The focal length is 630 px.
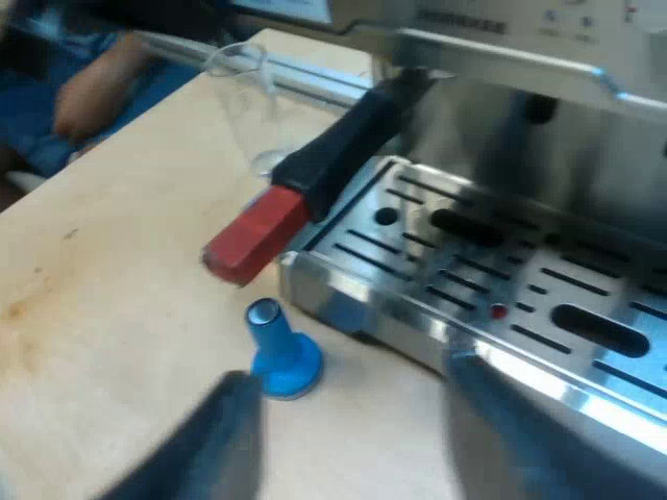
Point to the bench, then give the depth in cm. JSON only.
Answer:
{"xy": [125, 281], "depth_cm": 55.4}

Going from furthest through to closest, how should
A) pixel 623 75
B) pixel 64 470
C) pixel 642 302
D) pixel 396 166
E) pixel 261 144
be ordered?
pixel 261 144 > pixel 396 166 > pixel 64 470 > pixel 642 302 > pixel 623 75

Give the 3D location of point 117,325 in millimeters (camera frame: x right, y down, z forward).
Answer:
(-183, 52, 520)

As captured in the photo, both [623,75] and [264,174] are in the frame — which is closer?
[623,75]

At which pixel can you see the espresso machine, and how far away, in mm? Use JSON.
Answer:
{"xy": [500, 42], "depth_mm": 240}

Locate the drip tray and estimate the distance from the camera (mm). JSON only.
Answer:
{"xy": [365, 313], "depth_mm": 422}

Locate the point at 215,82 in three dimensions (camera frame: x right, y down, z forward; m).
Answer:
(-0.108, -0.152, 0.542)

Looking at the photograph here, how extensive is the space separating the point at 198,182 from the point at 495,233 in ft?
1.064

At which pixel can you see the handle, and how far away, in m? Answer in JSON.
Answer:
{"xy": [339, 151], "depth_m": 0.287}

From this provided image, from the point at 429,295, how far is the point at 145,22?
0.225 meters

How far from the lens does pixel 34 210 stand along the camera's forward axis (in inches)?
25.68

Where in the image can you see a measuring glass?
(245, 99)

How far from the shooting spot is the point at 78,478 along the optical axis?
43.0 cm

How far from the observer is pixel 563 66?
227 millimetres

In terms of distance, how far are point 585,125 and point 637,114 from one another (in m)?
0.161

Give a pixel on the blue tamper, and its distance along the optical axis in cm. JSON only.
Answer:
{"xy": [279, 349], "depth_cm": 41.7}

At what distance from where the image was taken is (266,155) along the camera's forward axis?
59.9cm

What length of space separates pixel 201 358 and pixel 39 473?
131mm

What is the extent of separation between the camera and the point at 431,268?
0.419m

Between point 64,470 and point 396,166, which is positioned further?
point 396,166

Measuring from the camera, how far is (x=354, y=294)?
0.423 meters

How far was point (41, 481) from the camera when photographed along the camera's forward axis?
1.421 feet

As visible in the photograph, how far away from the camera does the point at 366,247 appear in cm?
44.3
